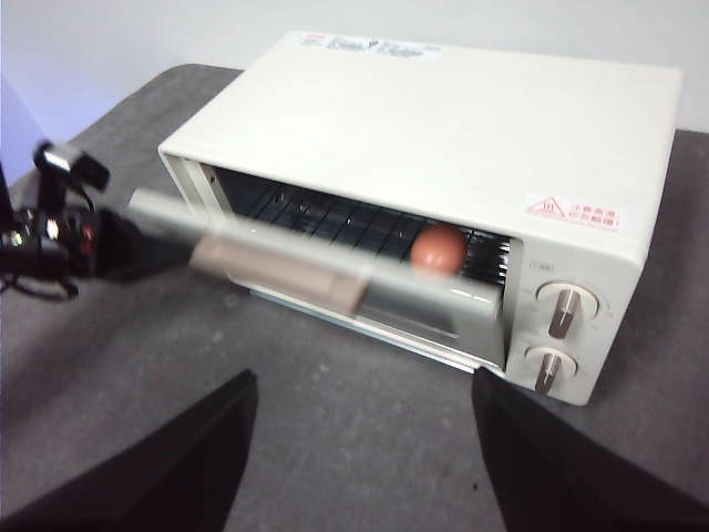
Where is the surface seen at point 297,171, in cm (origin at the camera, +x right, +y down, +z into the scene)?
(-4.7, -6.6, 35.4)

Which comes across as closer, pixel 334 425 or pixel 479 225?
pixel 479 225

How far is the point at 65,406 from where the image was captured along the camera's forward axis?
493 millimetres

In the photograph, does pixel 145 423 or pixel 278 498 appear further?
pixel 145 423

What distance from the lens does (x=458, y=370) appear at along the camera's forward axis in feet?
1.514

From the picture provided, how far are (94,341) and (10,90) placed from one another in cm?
96.2

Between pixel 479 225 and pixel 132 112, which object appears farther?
pixel 132 112

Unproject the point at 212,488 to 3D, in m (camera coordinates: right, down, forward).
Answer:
(-0.028, 0.042, 0.094)

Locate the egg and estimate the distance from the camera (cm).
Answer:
(440, 247), 41.1 cm

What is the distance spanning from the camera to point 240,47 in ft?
2.811

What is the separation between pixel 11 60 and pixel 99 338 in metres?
0.900

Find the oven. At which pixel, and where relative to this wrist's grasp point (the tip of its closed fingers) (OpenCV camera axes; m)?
(443,111), offset (0.060, -0.145, 0.255)

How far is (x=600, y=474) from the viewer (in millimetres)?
74

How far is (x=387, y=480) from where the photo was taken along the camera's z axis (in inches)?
16.00

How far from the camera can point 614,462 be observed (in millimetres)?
78

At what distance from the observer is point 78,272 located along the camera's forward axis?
427mm

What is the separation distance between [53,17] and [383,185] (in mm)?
958

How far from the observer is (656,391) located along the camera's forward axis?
424 millimetres

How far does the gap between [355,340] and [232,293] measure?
0.159 metres
